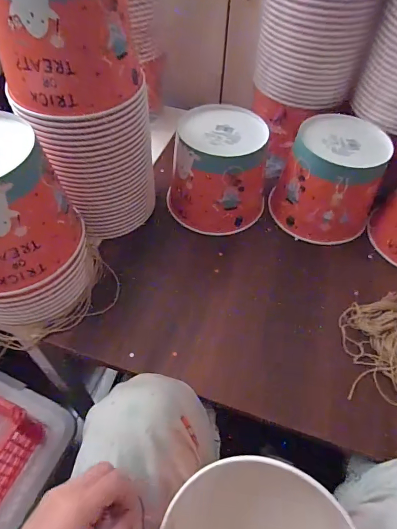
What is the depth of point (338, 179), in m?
0.483
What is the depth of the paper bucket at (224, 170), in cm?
54.9
